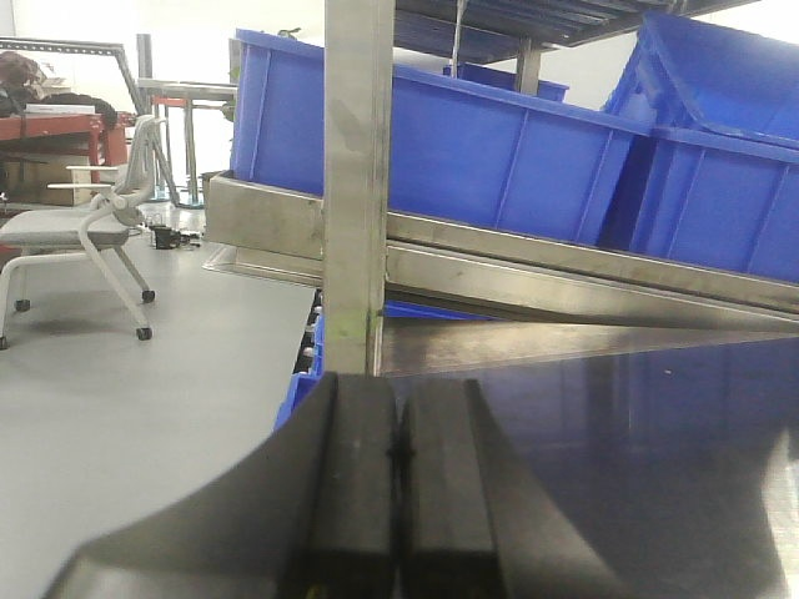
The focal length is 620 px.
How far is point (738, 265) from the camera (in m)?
0.731
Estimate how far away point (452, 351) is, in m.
0.577
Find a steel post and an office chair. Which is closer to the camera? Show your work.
Steel post: pixel (358, 187), depth ≈ 60.2 cm
Office chair: pixel (88, 225), depth ≈ 225.7 cm
Compare the depths: 60.2 < 225.7
Closer to the camera: steel post
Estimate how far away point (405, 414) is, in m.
0.102
